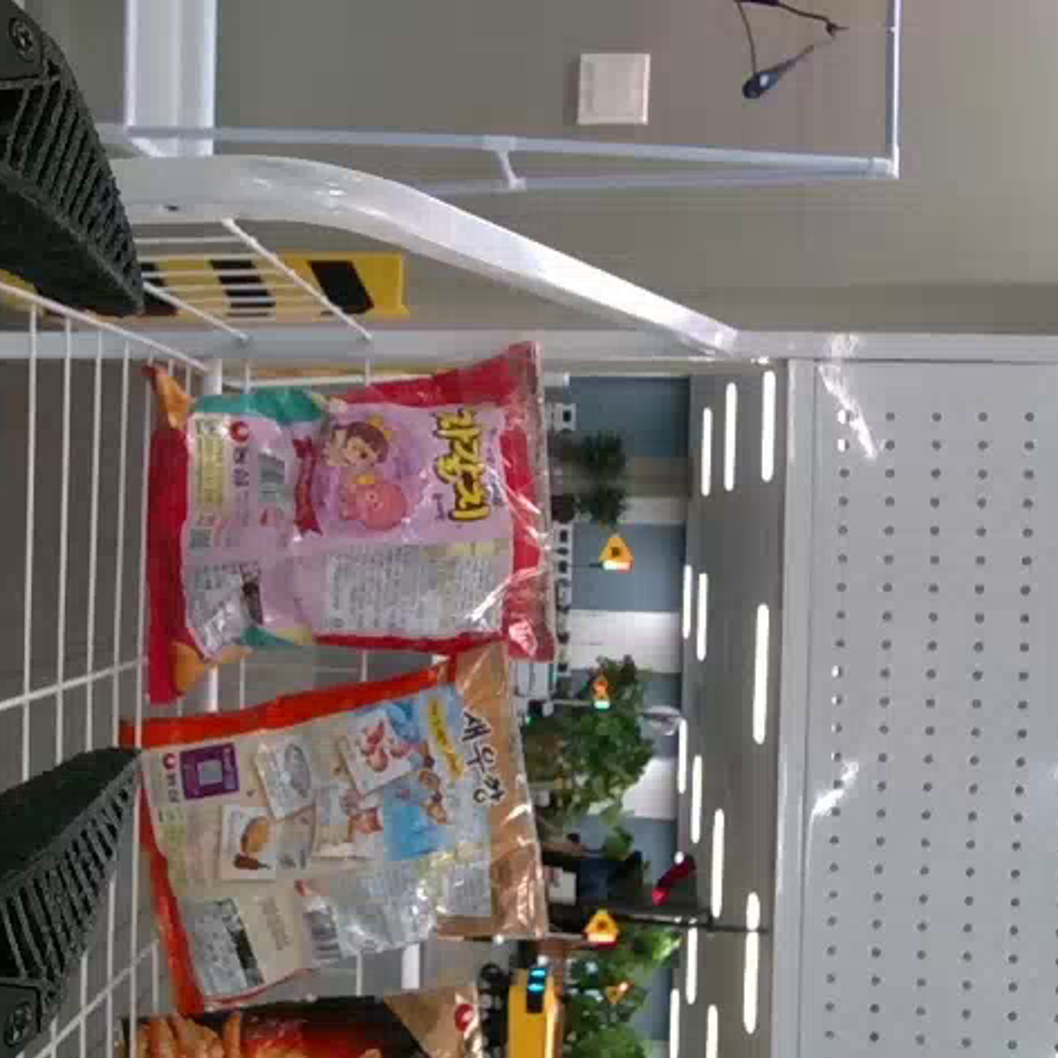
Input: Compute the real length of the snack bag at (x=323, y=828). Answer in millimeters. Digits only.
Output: 209
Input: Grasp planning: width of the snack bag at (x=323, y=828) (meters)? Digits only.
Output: 0.147
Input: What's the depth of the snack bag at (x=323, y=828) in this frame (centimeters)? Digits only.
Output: 46.4
